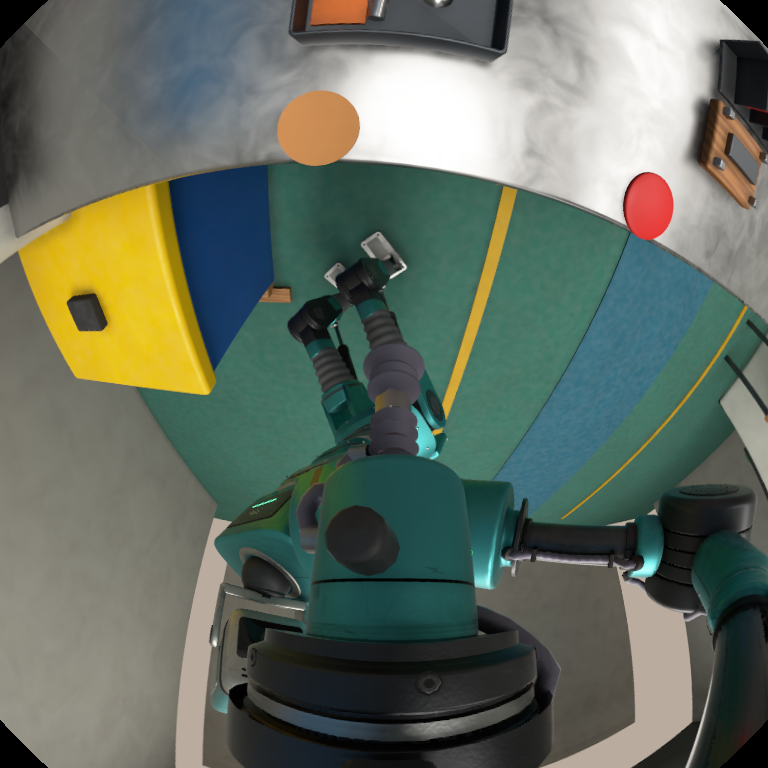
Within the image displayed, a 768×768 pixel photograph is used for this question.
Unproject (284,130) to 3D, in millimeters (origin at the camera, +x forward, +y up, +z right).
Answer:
(213, 242, -95)

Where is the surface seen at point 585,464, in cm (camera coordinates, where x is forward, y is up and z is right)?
(226.7, -71.7, 179.4)

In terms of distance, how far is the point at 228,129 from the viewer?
0.679ft

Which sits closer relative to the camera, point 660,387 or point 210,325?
point 210,325

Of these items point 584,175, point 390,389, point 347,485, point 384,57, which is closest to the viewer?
point 347,485

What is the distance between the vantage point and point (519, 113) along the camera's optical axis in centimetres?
19.4

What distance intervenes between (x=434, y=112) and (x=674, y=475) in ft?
15.885

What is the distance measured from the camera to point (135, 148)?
19.6 centimetres

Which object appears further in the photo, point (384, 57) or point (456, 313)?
point (456, 313)

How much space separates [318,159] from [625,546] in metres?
0.424

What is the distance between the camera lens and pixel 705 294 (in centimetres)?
104.1

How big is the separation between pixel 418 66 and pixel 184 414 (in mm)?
2330

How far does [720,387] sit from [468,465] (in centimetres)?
254.0

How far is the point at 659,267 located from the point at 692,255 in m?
1.254

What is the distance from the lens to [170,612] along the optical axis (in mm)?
1784

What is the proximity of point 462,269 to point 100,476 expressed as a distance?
239.7 centimetres

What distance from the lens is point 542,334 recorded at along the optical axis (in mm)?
1370

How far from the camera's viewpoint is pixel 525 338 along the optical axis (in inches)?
54.87

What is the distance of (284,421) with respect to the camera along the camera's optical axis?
1.890 metres

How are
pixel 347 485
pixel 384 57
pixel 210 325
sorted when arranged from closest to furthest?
pixel 347 485 < pixel 384 57 < pixel 210 325

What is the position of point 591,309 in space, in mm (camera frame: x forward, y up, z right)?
(1244, 367, 1021)

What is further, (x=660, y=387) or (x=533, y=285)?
(x=660, y=387)

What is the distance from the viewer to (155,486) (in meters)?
1.935
